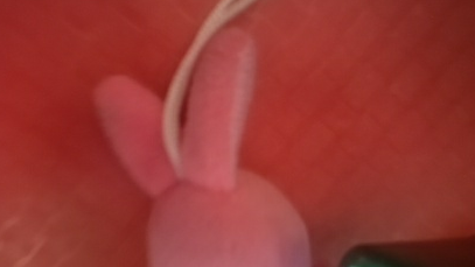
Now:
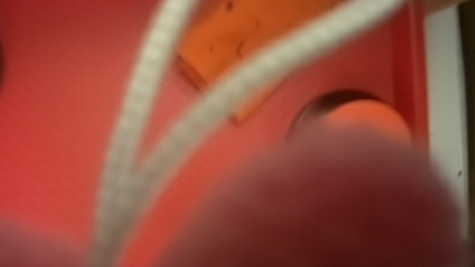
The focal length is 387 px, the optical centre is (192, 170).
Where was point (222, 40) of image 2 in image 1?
out of view
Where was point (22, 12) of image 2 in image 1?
out of view
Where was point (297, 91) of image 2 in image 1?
out of view
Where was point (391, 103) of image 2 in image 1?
out of view
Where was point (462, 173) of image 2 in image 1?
out of view
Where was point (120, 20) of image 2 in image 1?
out of view
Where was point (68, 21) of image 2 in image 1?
out of view
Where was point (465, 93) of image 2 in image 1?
out of view
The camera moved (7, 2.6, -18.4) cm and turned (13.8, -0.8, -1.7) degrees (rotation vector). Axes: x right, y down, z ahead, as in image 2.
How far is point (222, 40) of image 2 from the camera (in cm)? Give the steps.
In image 1: out of view, so can't triangulate
Depth ≈ 22.3 cm
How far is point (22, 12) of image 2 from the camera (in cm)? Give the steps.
In image 1: out of view, so can't triangulate
Depth ≈ 25.3 cm
